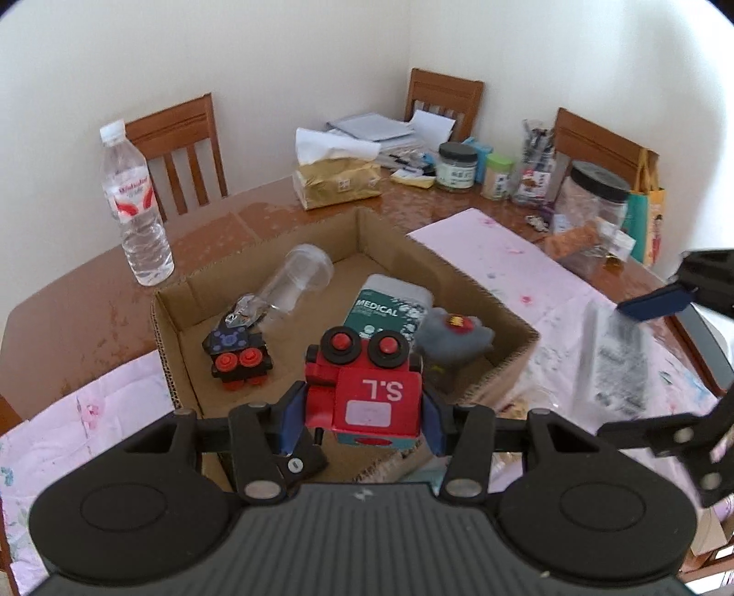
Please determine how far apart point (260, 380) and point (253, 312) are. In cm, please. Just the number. 7.6
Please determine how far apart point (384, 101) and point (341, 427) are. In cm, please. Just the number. 159.5
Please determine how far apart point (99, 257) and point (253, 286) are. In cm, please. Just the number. 35.3
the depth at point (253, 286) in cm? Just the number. 35.4
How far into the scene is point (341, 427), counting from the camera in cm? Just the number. 12.6
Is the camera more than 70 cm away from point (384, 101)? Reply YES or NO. YES
